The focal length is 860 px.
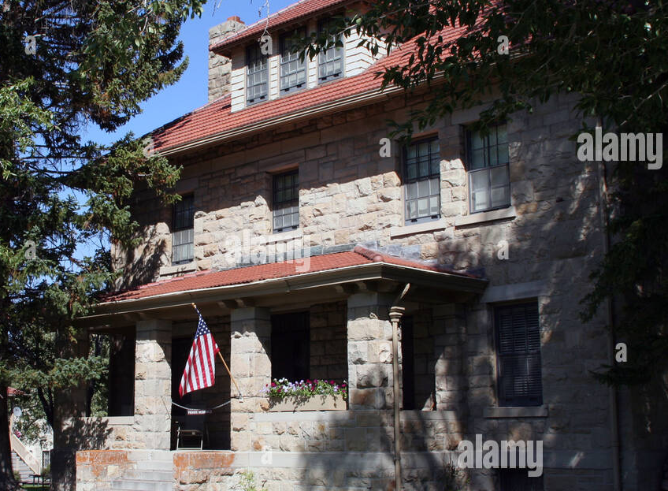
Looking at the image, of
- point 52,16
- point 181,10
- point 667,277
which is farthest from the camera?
point 52,16

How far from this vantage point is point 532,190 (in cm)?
1457

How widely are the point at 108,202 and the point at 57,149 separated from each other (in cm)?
207

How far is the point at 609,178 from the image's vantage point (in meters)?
14.1

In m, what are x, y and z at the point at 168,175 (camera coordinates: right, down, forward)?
(-3.44, -1.46, 17.79)

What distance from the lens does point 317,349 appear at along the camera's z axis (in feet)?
55.1

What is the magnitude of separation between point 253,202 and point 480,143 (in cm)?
499

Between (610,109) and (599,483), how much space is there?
6.32m

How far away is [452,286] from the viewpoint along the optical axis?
14.3 m

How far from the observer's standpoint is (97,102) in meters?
17.6

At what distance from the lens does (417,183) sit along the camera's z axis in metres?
16.0

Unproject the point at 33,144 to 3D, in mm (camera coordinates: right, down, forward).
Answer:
(-5292, -1783, 14898)

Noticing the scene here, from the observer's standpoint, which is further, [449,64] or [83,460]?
[83,460]

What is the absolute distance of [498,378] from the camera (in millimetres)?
14806

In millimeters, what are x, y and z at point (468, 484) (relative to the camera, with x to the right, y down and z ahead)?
(2271, 4046, 14600)

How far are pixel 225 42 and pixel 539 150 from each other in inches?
319

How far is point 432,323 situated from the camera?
1544 centimetres

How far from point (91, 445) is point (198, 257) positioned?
4.61 m

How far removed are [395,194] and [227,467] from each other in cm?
582

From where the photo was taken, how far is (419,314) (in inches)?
614

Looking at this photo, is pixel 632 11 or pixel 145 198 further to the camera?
pixel 145 198

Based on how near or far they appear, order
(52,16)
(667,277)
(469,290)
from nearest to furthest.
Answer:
(667,277), (469,290), (52,16)

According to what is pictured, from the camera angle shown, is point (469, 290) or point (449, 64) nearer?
point (449, 64)
